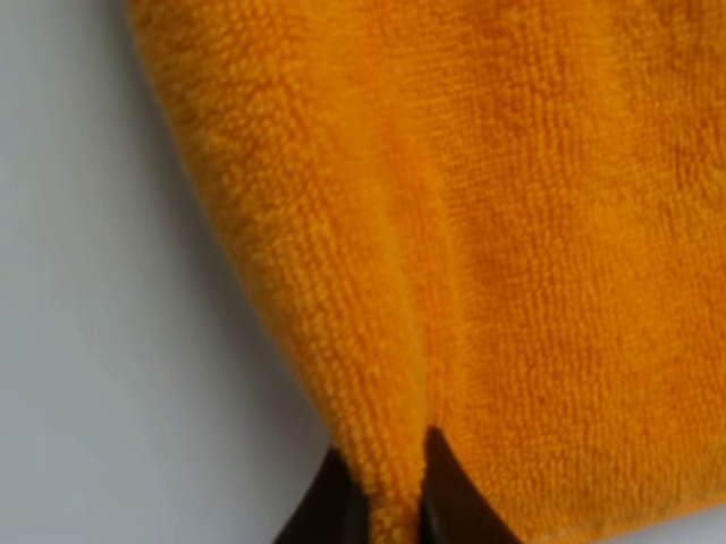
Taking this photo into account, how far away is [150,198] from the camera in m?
0.13

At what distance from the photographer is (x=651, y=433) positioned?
138mm

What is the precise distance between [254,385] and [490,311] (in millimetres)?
50

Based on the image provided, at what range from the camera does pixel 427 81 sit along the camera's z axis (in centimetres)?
12.3

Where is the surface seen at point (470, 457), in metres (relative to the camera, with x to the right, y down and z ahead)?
(0.020, 0.036, 0.135)

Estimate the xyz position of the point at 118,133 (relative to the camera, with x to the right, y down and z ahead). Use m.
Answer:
(-0.045, -0.026, 0.127)

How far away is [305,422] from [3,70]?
0.09 meters

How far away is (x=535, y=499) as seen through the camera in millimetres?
138

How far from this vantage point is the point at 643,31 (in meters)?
0.13

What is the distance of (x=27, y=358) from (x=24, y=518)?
0.124 feet

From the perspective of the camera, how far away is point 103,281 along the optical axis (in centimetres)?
13.5

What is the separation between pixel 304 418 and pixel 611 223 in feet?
0.24

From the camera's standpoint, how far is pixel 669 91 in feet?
0.42

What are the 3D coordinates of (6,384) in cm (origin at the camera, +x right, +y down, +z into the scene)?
(-7.3, 2.2, 14.1)

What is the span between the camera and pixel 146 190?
0.13 meters

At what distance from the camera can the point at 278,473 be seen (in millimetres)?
146

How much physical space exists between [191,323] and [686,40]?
107mm

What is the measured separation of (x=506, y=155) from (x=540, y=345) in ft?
0.12
